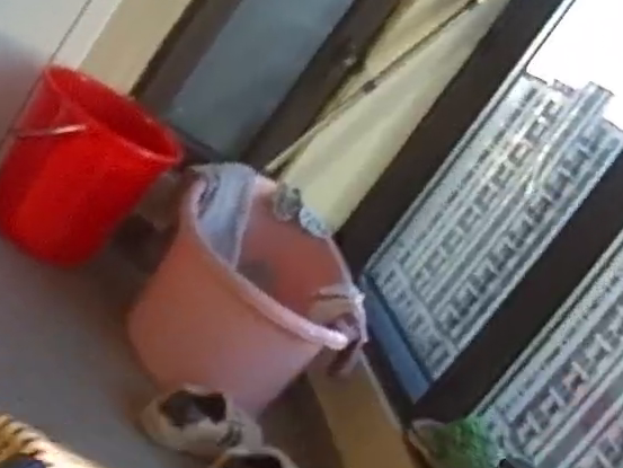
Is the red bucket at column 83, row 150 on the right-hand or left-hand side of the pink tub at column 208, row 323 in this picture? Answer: left
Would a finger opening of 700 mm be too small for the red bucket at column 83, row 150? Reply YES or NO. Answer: NO
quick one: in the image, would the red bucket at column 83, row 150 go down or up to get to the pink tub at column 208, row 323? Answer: down
